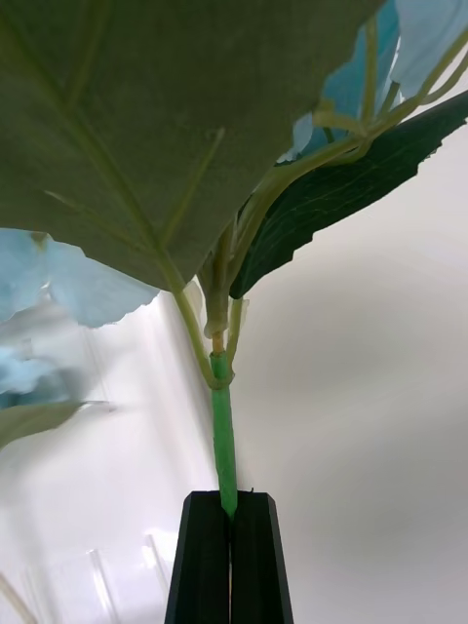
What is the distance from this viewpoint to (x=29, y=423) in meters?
0.307

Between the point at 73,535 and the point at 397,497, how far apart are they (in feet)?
0.868

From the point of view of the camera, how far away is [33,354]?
30.5cm

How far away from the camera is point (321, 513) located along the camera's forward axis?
12.18 inches

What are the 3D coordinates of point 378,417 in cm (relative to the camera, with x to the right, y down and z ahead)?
(11.8, 8.5, 30.5)

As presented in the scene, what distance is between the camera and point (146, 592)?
30.7 centimetres

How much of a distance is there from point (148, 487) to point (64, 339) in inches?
5.35

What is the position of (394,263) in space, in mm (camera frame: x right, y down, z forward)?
(128, -38, 301)

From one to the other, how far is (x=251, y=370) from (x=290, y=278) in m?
0.080

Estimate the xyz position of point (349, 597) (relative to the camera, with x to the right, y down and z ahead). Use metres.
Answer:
(0.097, 0.235, 0.311)

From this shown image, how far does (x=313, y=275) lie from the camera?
30.3cm

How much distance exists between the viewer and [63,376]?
1.005 ft

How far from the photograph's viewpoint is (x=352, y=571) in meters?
0.310

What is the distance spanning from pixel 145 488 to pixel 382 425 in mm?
197

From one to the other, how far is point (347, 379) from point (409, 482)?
0.321ft

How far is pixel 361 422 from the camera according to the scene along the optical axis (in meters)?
0.306

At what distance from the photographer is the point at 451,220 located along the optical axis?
0.978 ft

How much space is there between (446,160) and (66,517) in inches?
16.40
